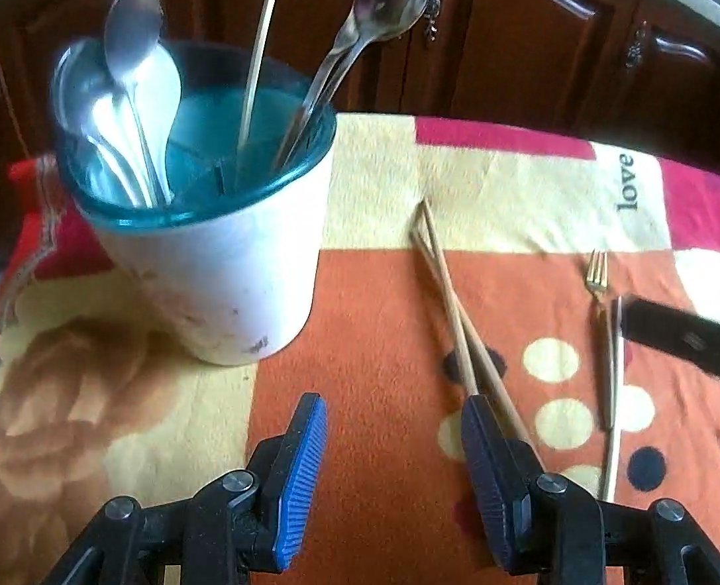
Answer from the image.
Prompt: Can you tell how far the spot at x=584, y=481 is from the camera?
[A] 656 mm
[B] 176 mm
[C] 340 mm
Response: B

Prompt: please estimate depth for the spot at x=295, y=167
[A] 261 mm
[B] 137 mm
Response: B

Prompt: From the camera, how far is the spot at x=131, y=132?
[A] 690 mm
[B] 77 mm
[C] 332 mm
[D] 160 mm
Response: D

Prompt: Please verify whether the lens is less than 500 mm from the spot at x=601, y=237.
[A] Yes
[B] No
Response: A

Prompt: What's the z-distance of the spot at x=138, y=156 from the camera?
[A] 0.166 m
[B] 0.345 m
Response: A

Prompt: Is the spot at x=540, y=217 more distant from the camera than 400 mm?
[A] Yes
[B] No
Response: B

